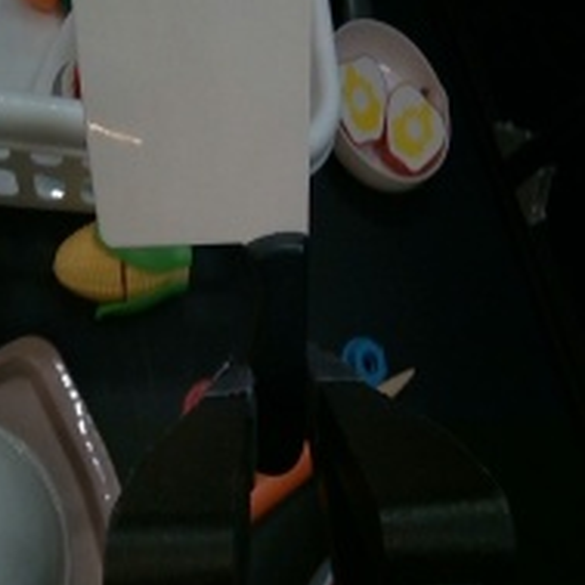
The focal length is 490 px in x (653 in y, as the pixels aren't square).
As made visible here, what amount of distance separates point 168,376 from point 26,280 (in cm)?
10.1

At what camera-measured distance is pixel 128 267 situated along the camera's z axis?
0.294m

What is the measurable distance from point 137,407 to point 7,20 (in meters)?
0.224

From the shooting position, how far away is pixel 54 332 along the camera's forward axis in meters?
0.295

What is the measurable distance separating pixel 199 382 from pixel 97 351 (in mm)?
68

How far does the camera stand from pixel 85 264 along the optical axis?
288 mm

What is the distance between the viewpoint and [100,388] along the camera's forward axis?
29.7 cm

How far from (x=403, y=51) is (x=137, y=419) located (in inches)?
13.26

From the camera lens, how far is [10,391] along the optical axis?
10.91 inches

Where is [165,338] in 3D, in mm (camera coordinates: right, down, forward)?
(-86, 23, 322)

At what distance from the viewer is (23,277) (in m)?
0.297

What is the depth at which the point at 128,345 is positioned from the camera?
1.021 ft

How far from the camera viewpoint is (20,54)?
32.5 centimetres

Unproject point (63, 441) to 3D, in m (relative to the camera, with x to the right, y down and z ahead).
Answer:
(-0.138, 0.067, 0.281)
